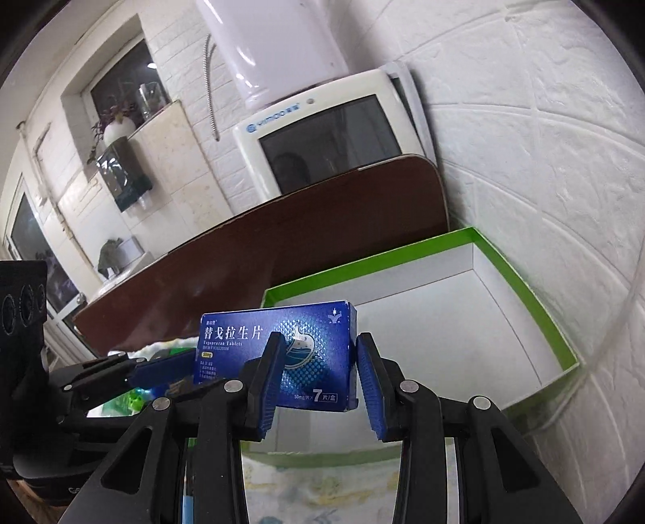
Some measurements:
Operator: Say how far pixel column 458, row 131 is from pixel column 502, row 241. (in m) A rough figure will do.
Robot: 0.12 m.
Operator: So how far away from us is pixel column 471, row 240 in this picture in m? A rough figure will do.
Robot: 0.27 m.
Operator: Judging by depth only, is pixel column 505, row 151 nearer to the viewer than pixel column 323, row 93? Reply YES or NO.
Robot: YES.
